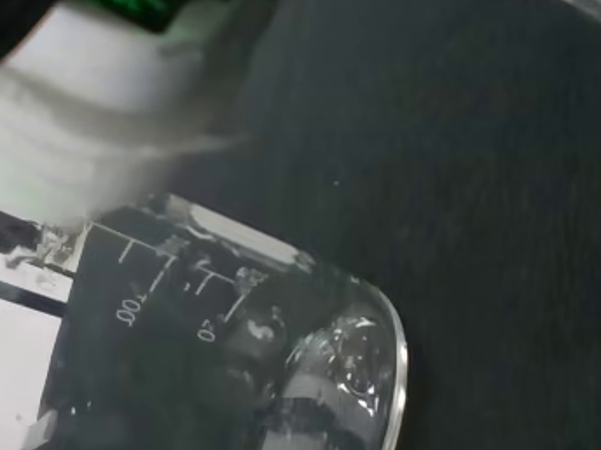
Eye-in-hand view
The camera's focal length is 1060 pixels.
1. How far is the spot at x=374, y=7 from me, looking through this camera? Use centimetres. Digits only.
27.9
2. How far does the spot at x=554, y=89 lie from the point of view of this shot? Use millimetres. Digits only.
176
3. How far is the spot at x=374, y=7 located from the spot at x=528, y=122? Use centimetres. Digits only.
10.8
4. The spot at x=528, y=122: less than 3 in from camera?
No
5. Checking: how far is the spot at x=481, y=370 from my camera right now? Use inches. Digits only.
6.3
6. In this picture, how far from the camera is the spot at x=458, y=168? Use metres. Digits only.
0.196
